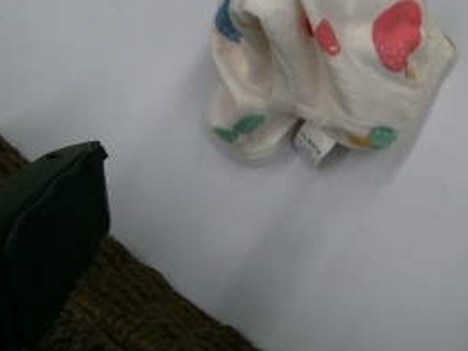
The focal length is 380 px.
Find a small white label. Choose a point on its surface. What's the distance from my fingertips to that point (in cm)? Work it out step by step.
Where the fingertips would meet: pixel (299, 155), depth ~ 11.2 cm
Small white label: pixel (313, 141), depth ~ 21.1 cm
Forward = object depth - fingertip depth = 21.1 - 11.2 = 9.9 cm
Right of the fingertips ~ 1.7 cm
Down from the fingertips ~ -0.5 cm
Distance = sqrt(forward**2 + right**2 + down**2) = sqrt(9.9**2 + 1.7**2 + (-0.5)**2) = 10.1 cm
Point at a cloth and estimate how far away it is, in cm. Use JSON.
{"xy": [331, 46], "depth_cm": 16.3}
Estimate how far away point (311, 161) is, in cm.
22.1
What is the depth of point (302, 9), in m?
0.164
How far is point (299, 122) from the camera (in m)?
0.233
